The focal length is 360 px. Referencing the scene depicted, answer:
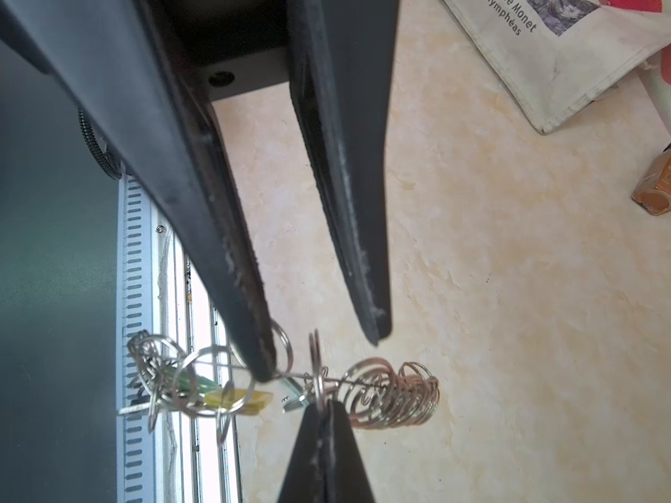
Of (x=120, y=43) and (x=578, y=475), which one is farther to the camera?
(x=578, y=475)

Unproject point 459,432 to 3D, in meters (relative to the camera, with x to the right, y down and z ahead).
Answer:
(0.144, 0.197, 0.445)

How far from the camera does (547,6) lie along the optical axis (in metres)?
0.504

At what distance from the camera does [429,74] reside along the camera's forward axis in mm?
563

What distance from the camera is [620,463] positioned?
45.1cm

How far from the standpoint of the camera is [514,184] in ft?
1.730

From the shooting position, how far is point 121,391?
426mm

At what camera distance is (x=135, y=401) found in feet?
1.392

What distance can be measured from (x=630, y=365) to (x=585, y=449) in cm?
11.8

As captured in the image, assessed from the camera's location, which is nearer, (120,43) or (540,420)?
(120,43)

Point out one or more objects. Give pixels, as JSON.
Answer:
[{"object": "small ring", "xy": [316, 362]}, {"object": "yellow tag", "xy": [247, 399]}]

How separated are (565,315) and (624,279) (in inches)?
4.05

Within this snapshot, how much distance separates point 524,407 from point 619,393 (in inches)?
4.83

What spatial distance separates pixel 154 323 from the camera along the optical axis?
0.445 metres

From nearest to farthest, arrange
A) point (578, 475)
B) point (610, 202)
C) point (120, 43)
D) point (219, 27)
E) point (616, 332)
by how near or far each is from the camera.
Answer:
point (120, 43), point (219, 27), point (578, 475), point (616, 332), point (610, 202)

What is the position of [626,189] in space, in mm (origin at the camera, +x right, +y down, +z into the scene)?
(428, -88, 538)

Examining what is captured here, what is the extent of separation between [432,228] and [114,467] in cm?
46.7

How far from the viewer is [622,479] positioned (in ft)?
1.466
